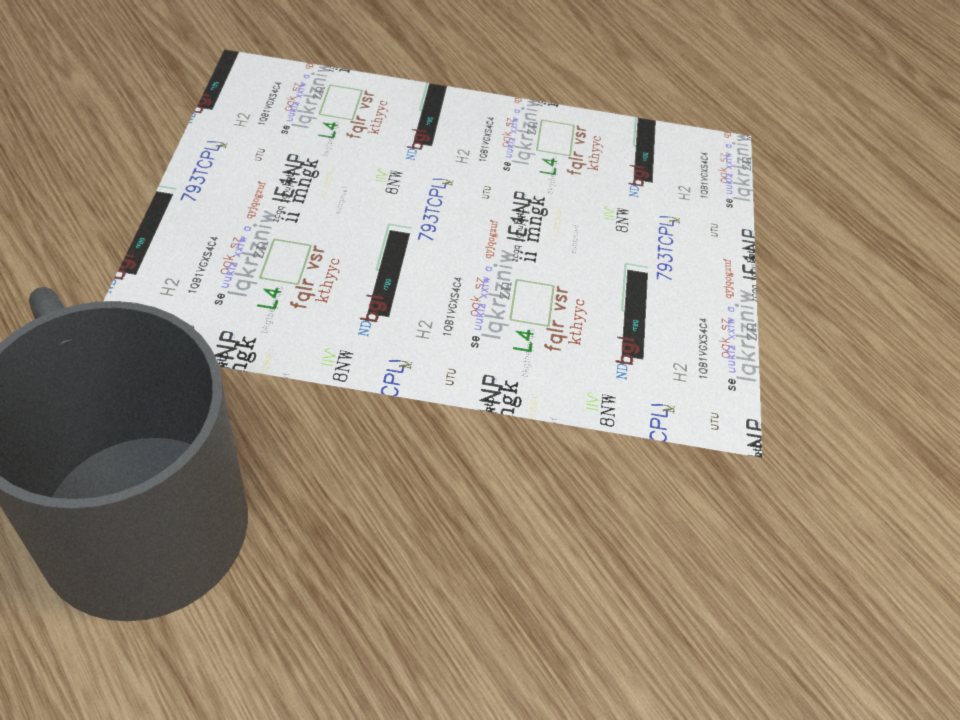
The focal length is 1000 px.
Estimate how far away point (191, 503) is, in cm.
32.3
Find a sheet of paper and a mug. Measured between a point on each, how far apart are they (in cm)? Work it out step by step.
Sheet of paper: at (462, 251), depth: about 48.5 cm
Mug: at (112, 434), depth: about 39.5 cm
Offset across the image: about 15.9 cm
Depth offset = 48.5 - 39.5 = 9.0 cm
Total distance = sqrt(offset across the image^2 + depth offset^2) = sqrt(15.9^2 + 9.0^2) = 18.3 cm
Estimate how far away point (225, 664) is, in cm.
35.8
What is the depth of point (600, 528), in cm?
40.4
